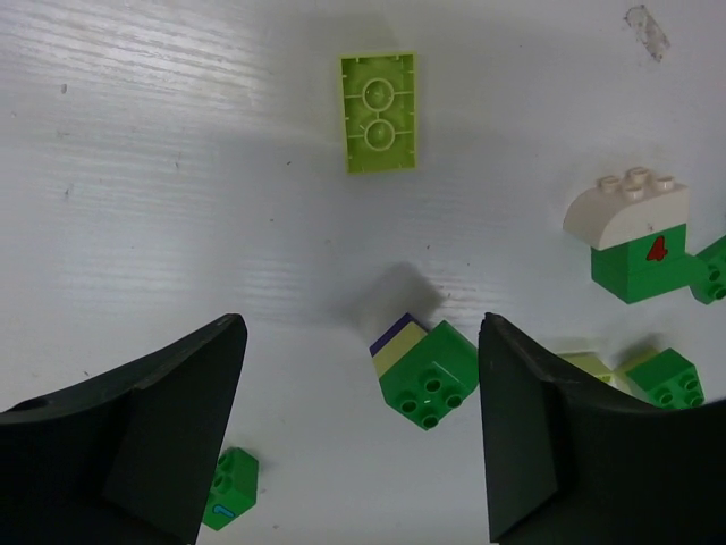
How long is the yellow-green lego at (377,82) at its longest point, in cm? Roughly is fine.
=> 5 cm
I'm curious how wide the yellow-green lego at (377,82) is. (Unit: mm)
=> 31 mm
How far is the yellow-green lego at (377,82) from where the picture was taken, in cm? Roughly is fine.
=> 18 cm
